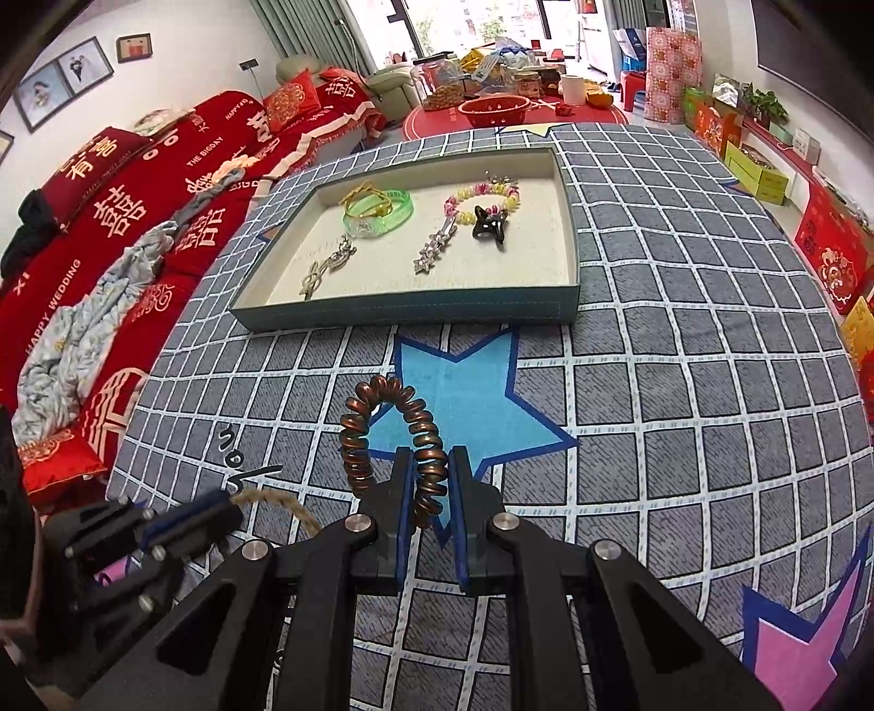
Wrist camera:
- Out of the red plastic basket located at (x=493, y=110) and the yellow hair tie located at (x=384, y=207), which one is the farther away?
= red plastic basket
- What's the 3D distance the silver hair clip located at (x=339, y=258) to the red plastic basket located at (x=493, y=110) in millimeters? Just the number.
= 752
